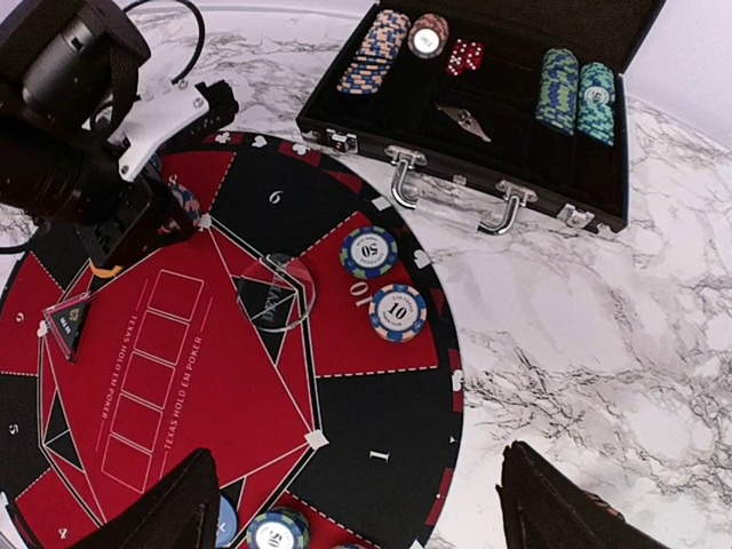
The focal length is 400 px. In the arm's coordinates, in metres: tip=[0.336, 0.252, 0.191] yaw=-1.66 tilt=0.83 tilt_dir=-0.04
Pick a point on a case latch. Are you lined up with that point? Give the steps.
Case latch: at (575, 217)
Where the gripper would land, going straight down: (373, 439)
Offset right in the picture ≈ 0.170 m
Offset up in the picture ≈ 0.156 m
Picture right, in the arm's axes = (cos(yaw), sin(yaw)) = (cos(-1.66), sin(-1.66)) = (-0.089, -0.996)
Picture up, in the arm's axes = (-sin(yaw), cos(yaw)) = (0.996, -0.089)
Move = offset right · picture right + offset up · picture up = 0.170 · (-0.089, -0.996) + 0.156 · (0.996, -0.089) = (0.140, -0.183) m
New position = tip + move = (0.336, 0.252) + (0.140, -0.183) = (0.476, 0.069) m
Length of the move = √(0.140² + (-0.183)²) = 0.230 m
Lined up (within 0.02 m)? 0.230 ≥ 0.02, so no
